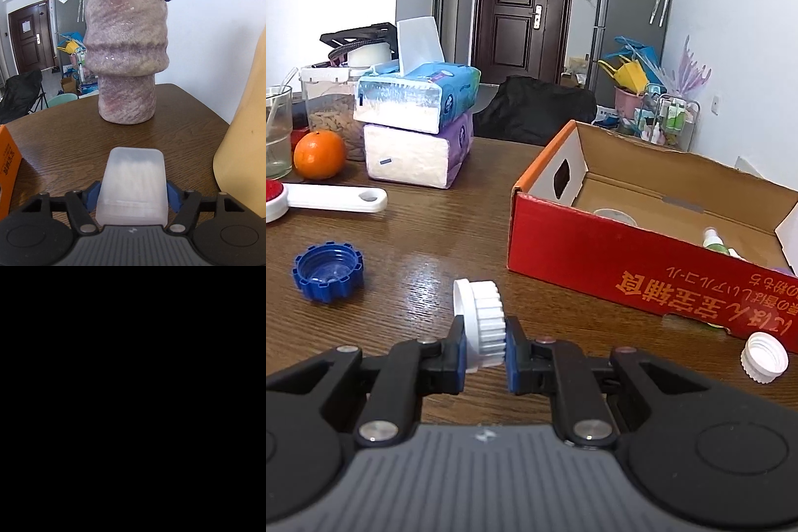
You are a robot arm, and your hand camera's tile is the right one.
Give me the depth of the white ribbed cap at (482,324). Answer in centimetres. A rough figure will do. ~13 centimetres
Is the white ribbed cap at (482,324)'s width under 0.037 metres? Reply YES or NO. YES
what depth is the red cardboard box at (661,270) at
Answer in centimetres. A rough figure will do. ~24 centimetres
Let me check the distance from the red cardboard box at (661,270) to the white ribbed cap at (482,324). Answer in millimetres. ~163 millimetres
